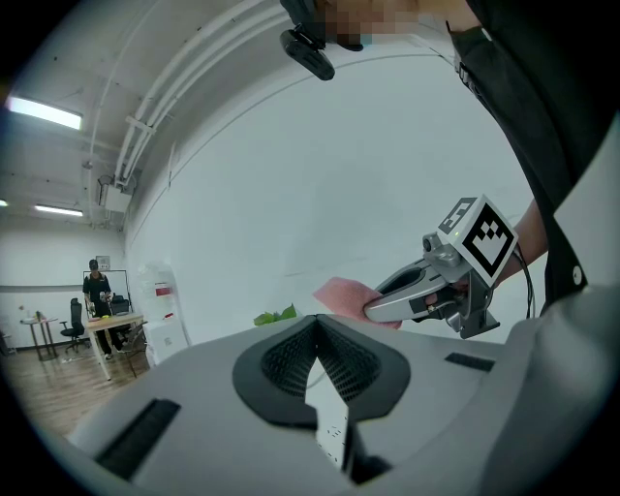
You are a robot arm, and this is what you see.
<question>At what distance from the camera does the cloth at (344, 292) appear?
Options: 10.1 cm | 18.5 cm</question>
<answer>18.5 cm</answer>
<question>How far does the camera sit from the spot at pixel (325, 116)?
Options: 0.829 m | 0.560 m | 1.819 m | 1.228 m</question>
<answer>0.560 m</answer>
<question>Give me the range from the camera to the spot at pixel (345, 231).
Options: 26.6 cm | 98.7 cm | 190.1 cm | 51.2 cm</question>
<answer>51.2 cm</answer>
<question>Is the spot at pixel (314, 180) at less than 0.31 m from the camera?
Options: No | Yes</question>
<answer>No</answer>
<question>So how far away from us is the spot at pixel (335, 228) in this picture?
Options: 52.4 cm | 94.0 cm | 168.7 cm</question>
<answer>52.4 cm</answer>
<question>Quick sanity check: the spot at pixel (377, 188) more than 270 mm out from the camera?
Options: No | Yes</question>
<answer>Yes</answer>
